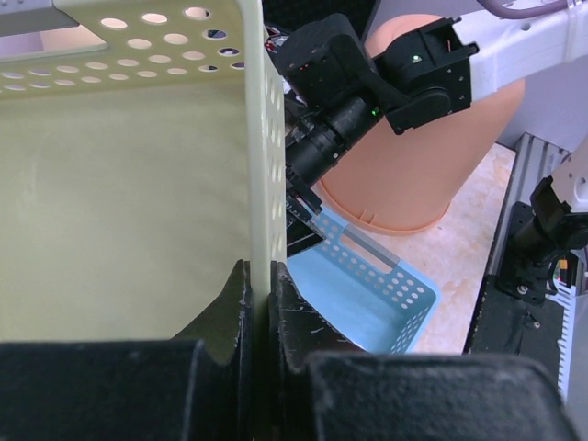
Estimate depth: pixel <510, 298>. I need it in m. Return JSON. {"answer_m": 0.61}
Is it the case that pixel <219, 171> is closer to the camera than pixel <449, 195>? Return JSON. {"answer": true}
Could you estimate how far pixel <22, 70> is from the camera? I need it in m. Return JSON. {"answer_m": 0.17}
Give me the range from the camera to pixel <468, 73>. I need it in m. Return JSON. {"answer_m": 0.35}
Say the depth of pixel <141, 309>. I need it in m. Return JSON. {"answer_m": 0.20}
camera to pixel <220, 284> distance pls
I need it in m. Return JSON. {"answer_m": 0.20}
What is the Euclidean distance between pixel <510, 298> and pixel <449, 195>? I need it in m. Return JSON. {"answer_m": 0.18}
